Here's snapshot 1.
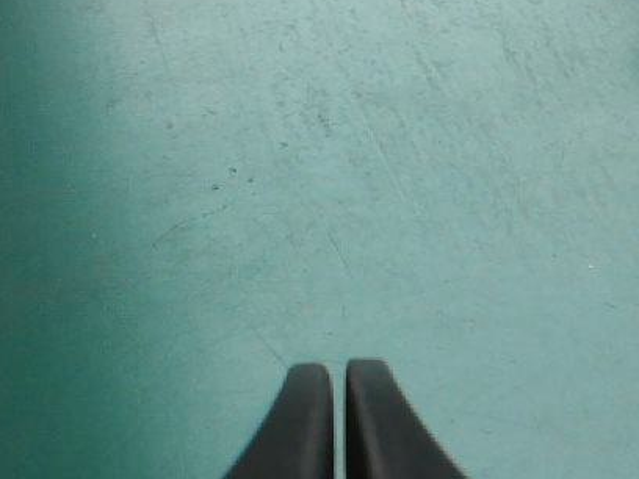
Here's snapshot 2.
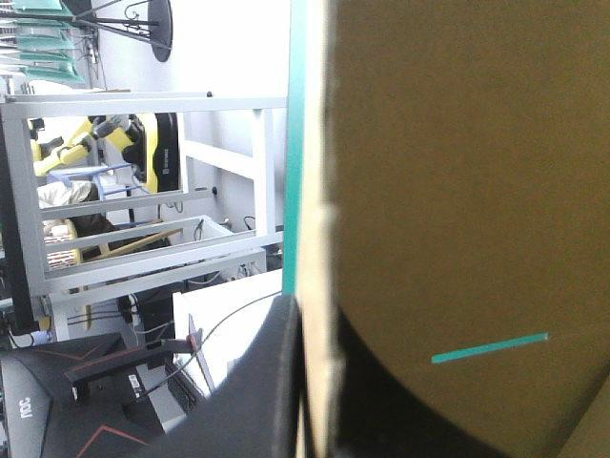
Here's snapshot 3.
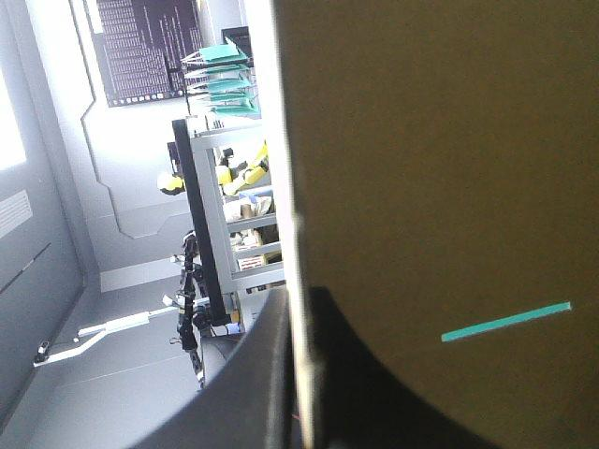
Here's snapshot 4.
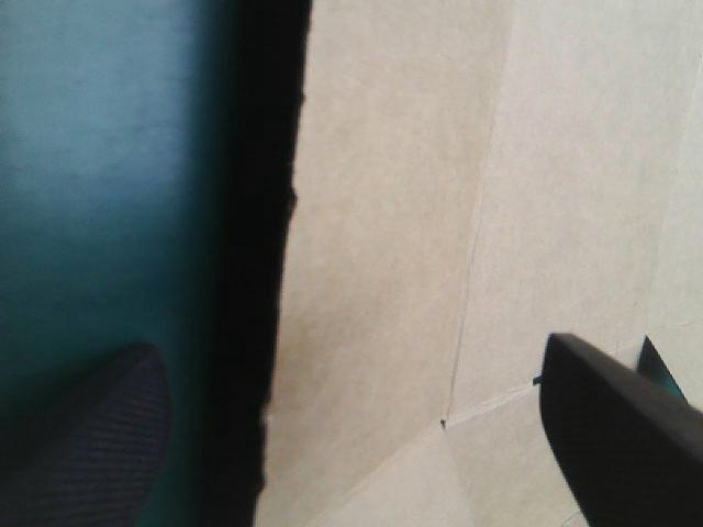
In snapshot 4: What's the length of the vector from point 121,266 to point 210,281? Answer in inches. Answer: 0.8 inches
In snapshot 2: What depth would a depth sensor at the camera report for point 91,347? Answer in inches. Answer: 75.0 inches
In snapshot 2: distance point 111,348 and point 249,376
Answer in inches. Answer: 80.6 inches
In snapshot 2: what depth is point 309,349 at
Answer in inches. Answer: 3.8 inches
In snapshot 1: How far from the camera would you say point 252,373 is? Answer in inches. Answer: 11.4 inches
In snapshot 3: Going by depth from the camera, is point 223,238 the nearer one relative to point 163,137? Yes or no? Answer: yes
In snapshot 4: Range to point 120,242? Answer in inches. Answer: 4.3 inches
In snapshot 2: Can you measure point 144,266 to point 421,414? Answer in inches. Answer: 82.1 inches
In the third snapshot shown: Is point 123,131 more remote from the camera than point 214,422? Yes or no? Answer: yes
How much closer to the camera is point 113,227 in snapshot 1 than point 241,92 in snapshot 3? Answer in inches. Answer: 211.5 inches
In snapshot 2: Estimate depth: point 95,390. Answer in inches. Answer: 64.3 inches
